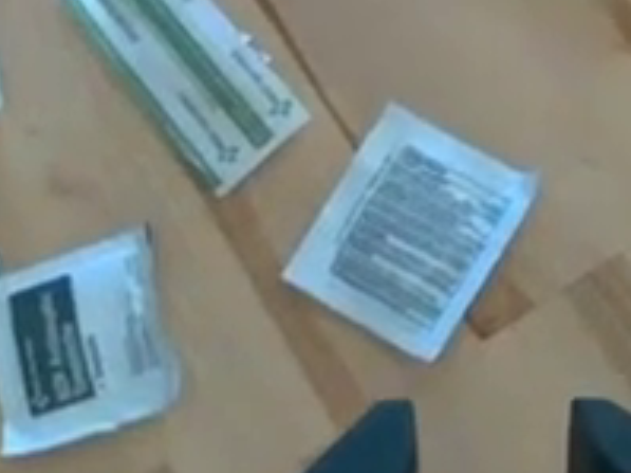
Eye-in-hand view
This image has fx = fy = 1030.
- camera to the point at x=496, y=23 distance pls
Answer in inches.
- 11.4 in
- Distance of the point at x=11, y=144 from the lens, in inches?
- 12.6 in
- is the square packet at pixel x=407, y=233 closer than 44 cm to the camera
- yes
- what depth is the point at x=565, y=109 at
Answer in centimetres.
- 27.7 cm
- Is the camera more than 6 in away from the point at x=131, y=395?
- yes
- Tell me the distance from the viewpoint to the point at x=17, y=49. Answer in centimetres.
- 32.9 cm
